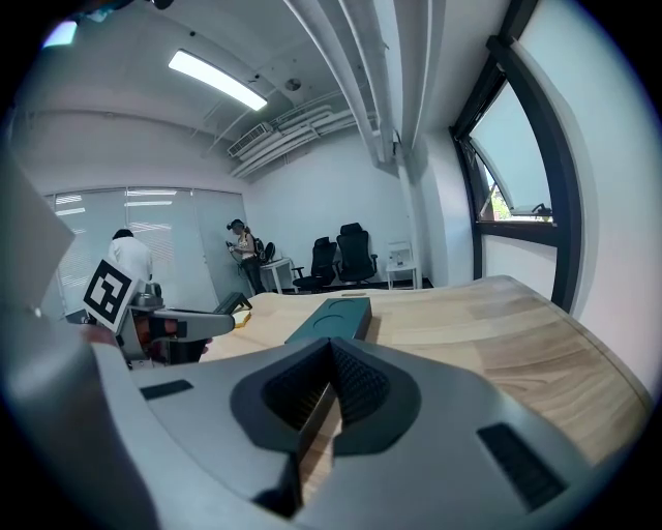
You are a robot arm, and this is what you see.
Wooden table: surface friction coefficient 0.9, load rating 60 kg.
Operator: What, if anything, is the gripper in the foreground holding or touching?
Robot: The gripper does not appear to be holding anything.
Operator: Estimate the real-world distance between the box at [333, 319] and point [425, 233].
Robot: Around 2.24 meters, point to point.
Operator: Please report the distance between the lens and the box at [333, 319].
Robot: Estimated at 0.39 meters.
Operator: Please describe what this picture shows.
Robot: A wide-angle view from a gripper shows a wooden table with a dark green rectangular object on it, in a white room with two people, black office chairs and a partly open window in the background.
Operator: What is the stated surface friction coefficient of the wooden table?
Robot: 0.9
